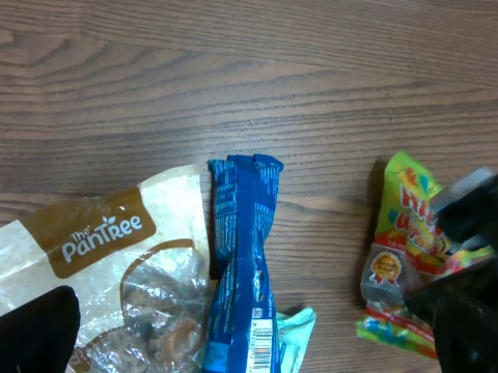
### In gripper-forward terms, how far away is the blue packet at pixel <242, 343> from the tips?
0.076 m

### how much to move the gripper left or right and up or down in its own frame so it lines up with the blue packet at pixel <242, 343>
left by 0.005 m, down by 0.109 m

